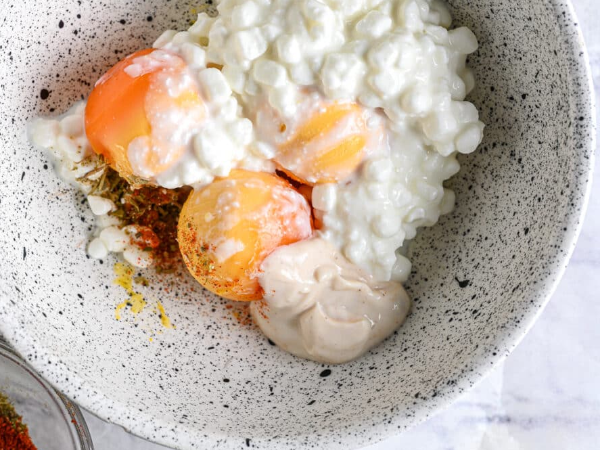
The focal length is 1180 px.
line length the raw egg near (240, 231) to the dried herb seasoning near (143, 212) - 4.5 cm
the dried herb seasoning near (143, 212) camera range - 40.8 cm
depth reading for the raw egg near (240, 231) - 37.8 cm
Euclidean distance the creamy mustard dollop near (326, 303) to the cottage cheese near (345, 49) - 8.3 cm
